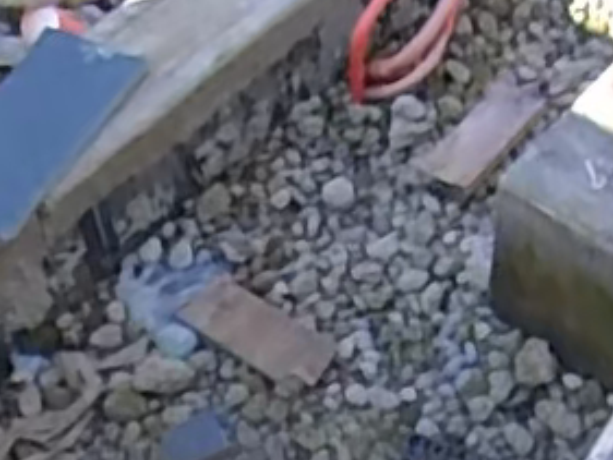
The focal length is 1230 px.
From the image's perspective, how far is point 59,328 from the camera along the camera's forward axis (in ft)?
5.710

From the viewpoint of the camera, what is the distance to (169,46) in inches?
70.68

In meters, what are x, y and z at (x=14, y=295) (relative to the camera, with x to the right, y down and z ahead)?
(-0.388, 0.088, 1.663)

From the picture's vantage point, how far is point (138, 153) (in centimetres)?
171.9

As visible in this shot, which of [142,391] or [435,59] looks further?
[435,59]

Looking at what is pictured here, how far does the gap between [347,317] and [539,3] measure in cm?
74.0

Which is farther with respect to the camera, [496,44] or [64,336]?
[496,44]

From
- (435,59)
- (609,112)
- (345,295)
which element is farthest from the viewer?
(435,59)

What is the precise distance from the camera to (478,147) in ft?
6.337

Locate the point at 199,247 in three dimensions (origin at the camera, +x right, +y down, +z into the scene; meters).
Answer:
(-0.158, 0.026, 1.833)

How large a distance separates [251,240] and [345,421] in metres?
0.333

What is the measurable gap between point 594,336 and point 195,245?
613 millimetres

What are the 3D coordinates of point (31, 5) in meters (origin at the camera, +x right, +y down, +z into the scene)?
(-0.458, -0.374, 2.102)

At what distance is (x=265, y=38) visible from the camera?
1828 millimetres

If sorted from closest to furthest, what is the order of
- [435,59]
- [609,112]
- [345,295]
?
[609,112], [345,295], [435,59]

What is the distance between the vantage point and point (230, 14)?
6.046ft

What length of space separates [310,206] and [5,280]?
486 millimetres

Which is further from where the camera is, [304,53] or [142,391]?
[304,53]

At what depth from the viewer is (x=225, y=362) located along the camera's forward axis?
1.716 metres

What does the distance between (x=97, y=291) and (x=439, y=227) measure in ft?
1.683

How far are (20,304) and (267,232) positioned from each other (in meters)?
0.384

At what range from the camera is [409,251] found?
1.831m

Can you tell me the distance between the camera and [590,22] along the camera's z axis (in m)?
2.129
